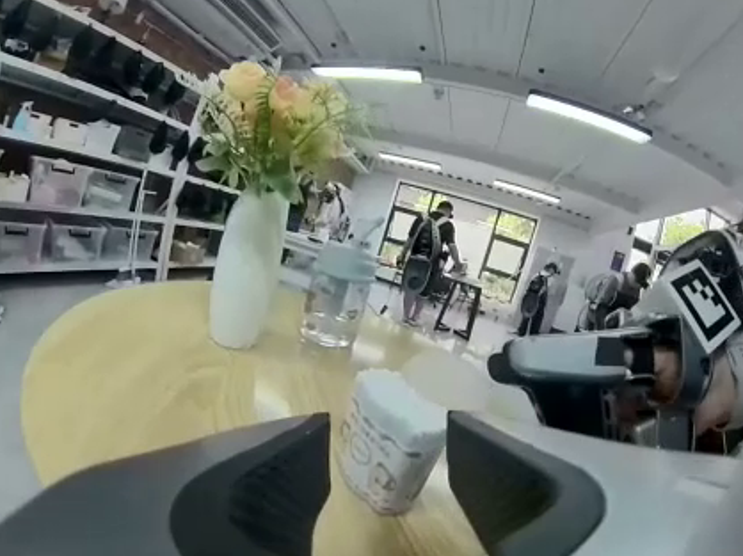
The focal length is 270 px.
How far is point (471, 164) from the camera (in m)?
4.473
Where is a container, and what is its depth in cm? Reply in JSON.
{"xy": [345, 269], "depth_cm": 36.5}
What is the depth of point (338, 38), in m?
2.272
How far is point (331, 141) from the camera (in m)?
0.263
